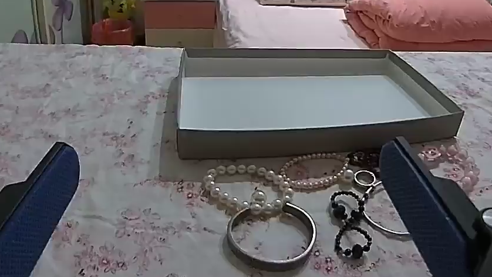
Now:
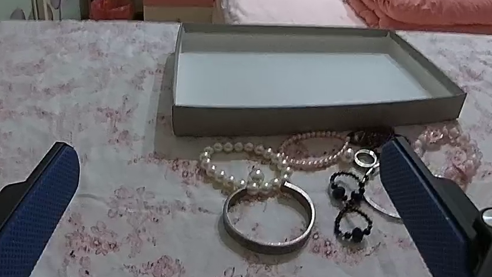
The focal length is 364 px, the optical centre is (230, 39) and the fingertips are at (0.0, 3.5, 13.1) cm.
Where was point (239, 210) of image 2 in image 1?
[242, 229]
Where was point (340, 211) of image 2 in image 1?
[340, 229]
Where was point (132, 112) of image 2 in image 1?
[137, 136]
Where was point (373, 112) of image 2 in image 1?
[372, 132]
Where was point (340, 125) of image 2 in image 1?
[340, 146]
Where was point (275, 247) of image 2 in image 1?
[277, 264]
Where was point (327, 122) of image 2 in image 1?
[328, 143]
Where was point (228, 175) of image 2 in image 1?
[232, 196]
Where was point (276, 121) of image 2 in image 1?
[277, 143]
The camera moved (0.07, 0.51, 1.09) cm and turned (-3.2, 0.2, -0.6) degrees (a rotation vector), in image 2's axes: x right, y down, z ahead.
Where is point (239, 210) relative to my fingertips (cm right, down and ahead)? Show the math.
In image 1: (242, 229)
Lens distortion: too large to triangulate
Estimated depth ≈ 24.8 cm
Right of the camera ≈ 0.7 cm
Down from the camera ≈ 12.6 cm
Offset = (right, down, depth) - fingertips = (0.7, 12.6, 24.8) - (0.0, 3.5, 13.1) = (0.7, 9.1, 11.7) cm
Between the fingers? no
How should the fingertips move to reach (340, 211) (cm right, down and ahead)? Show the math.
In image 1: (340, 229)
Lens distortion: too large to triangulate
Estimated depth ≈ 24.3 cm
Right of the camera ≈ 8.3 cm
Down from the camera ≈ 12.9 cm
Offset = (right, down, depth) - fingertips = (8.3, 12.9, 24.3) - (0.0, 3.5, 13.1) = (8.3, 9.4, 11.2) cm
Between the fingers? no
